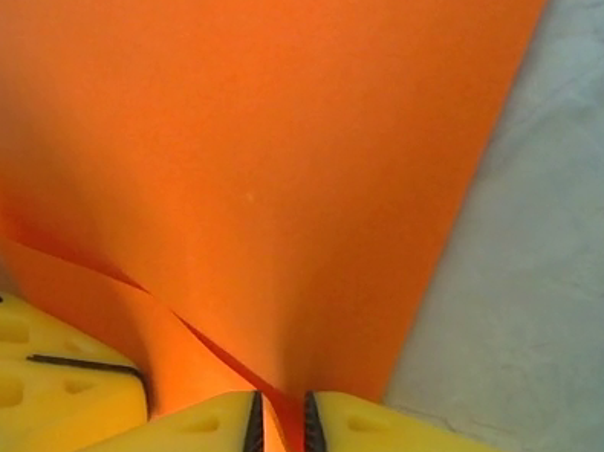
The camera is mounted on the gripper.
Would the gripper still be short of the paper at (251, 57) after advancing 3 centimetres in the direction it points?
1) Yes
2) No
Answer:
2
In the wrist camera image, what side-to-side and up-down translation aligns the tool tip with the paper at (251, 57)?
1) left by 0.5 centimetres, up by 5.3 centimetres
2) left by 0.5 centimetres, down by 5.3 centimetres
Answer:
1
